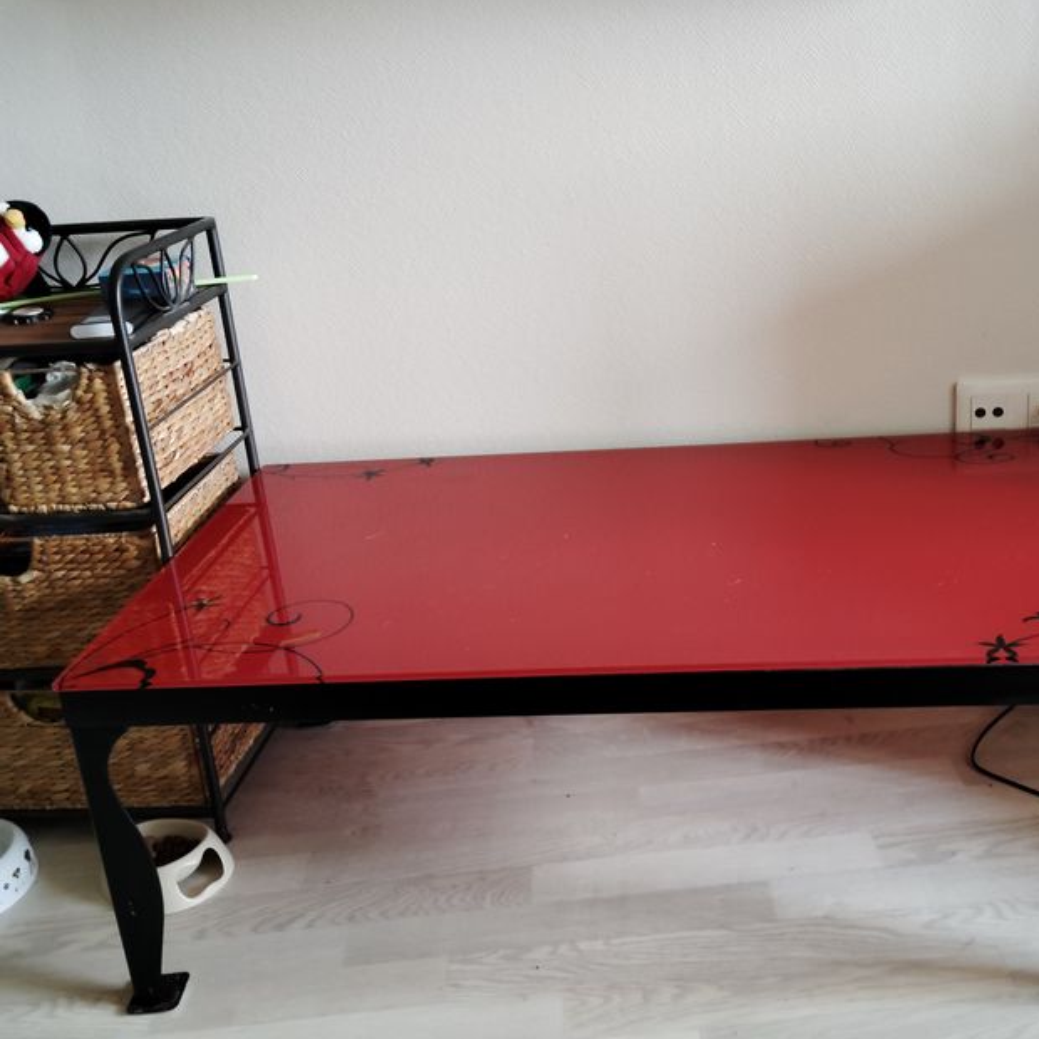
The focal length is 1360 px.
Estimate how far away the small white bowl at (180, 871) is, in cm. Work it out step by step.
Edge pixels: (160, 818), (189, 910)
Real span ≈ 11.3 cm
Apparent span = sqrt((189 - 160)^2 + (910 - 818)^2) = 96 px
Depth = focal length * real span / apparent span = 1360 * 11.3 / 96 = 160.1 cm
